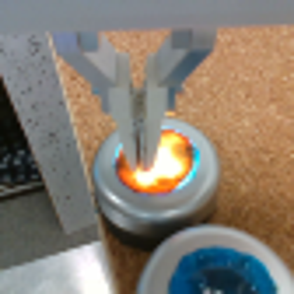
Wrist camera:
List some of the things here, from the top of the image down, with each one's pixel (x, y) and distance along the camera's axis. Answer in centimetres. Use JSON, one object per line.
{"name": "silver metal tin", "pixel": [124, 208], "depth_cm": 17.5}
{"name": "white bowl", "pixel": [155, 278], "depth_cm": 14.9}

